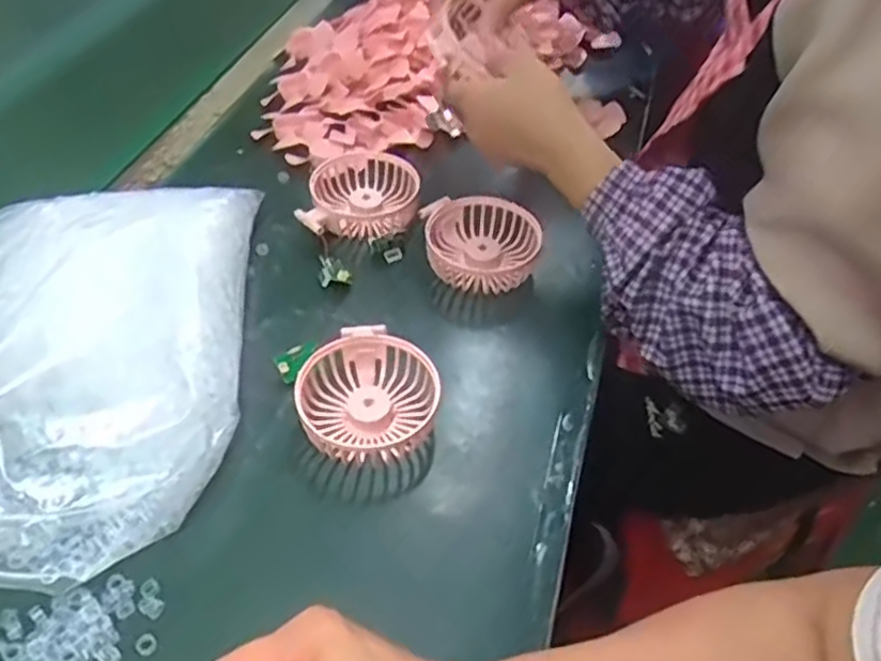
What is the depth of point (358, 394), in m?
0.453
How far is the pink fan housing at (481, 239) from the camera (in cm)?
57.9
